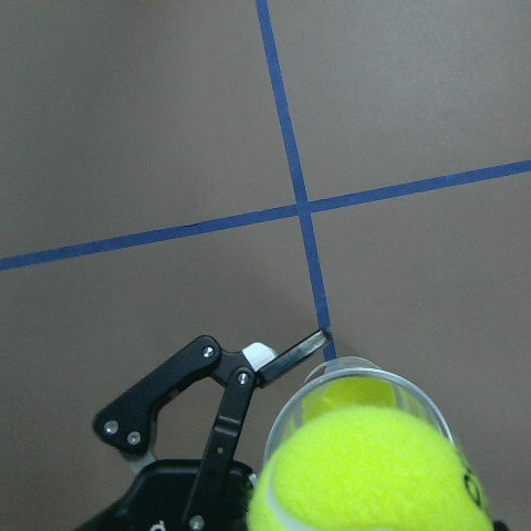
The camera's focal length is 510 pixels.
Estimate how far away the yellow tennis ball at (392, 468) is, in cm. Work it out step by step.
Actual span ≈ 5.5 cm
Endpoints: (264, 468), (468, 468)
Span in the image = 468 - 264 = 204 px
Depth = focal length * actual span / span in the image = 510 * 5.5 / 204 = 13.8 cm
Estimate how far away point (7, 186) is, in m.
0.433
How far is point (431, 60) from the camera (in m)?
0.442
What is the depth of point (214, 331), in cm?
41.6
